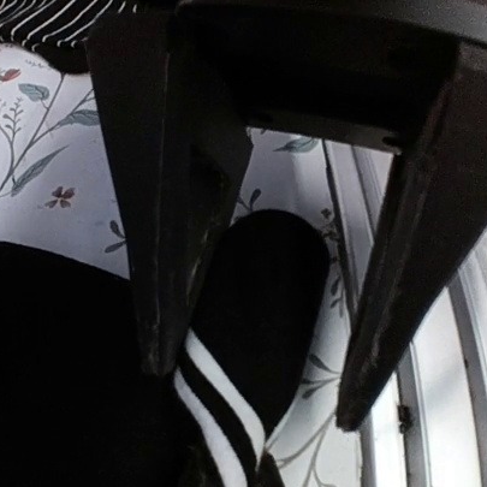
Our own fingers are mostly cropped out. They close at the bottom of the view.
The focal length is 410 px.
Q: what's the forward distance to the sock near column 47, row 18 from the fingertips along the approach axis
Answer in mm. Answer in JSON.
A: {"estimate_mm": 177}
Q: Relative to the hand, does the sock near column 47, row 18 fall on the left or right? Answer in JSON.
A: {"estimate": "left"}
